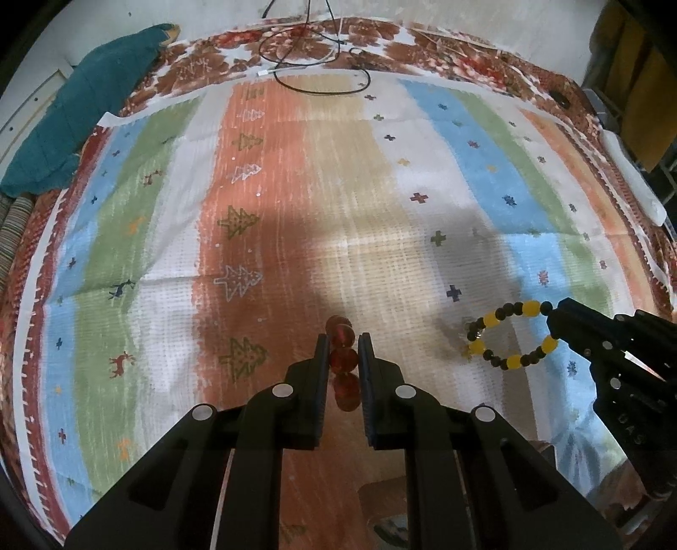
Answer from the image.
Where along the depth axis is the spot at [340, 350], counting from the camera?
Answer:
12 centimetres
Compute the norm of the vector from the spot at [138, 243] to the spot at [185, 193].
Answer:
8 centimetres
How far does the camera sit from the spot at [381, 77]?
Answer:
40 centimetres
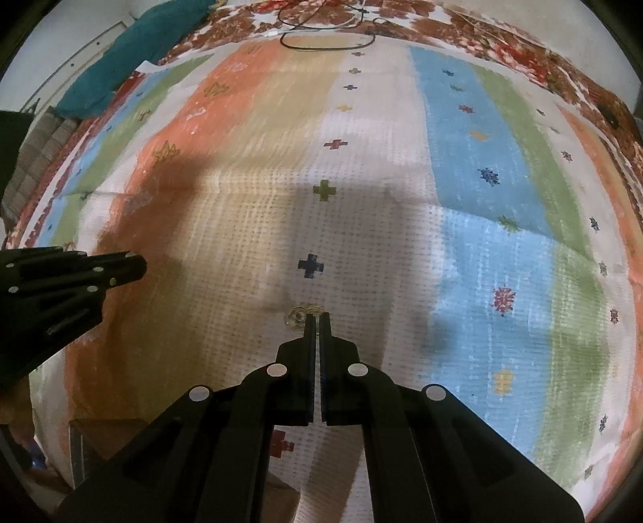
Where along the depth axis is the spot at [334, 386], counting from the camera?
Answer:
8 centimetres
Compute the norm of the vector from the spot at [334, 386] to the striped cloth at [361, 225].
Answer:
11 centimetres
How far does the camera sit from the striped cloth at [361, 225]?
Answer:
16 centimetres
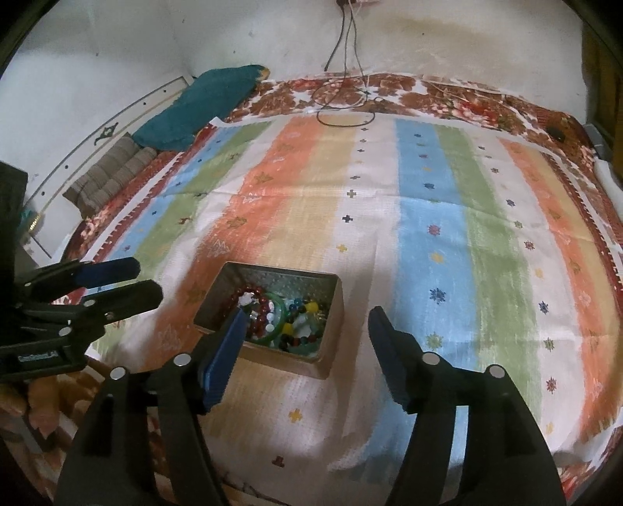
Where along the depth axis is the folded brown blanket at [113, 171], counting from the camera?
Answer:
63 centimetres
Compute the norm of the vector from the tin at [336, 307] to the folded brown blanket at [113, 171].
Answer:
93 centimetres
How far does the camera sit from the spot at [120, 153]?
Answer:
66 centimetres
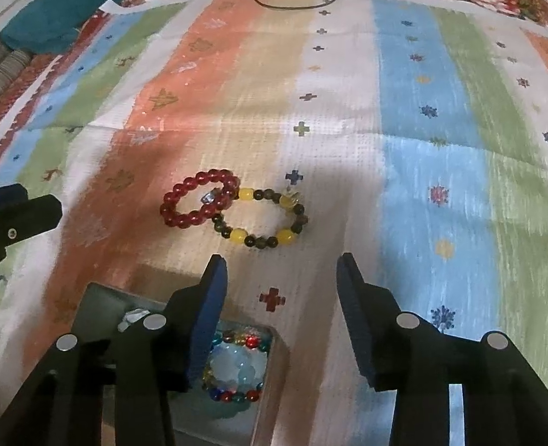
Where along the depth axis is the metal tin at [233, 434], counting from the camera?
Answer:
19 centimetres
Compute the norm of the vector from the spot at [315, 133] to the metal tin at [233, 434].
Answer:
28 centimetres
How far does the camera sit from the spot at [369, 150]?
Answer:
28 centimetres
